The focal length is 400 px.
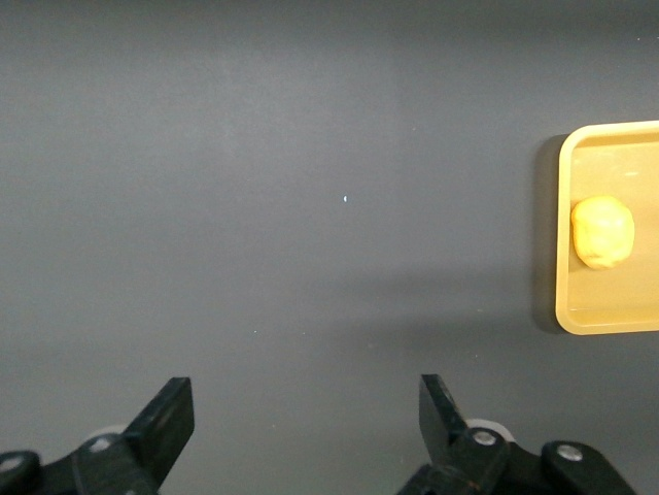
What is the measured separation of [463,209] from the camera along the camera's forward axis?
52.0cm

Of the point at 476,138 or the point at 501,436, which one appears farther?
the point at 476,138

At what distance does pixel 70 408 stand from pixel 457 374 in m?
0.560

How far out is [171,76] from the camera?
0.498 meters

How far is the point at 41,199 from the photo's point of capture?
52.5cm

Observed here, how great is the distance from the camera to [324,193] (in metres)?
0.519

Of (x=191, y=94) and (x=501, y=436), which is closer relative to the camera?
(x=501, y=436)

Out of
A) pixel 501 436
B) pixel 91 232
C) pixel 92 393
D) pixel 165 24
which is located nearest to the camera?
pixel 501 436

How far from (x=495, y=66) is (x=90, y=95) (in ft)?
1.678

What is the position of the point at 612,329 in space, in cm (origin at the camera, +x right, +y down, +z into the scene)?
(36.2, 10.0, 51.2)

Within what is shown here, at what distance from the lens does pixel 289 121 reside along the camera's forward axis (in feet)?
1.656

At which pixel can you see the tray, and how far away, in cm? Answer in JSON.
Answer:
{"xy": [576, 298], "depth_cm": 53.4}

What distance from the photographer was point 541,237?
525 mm

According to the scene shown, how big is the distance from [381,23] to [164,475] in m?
0.514

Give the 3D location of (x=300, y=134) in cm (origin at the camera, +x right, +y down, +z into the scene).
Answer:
(-4.1, -14.9, 50.7)

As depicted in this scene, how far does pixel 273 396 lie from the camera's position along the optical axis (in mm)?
567

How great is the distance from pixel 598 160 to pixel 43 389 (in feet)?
2.697

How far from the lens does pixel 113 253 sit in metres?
0.536
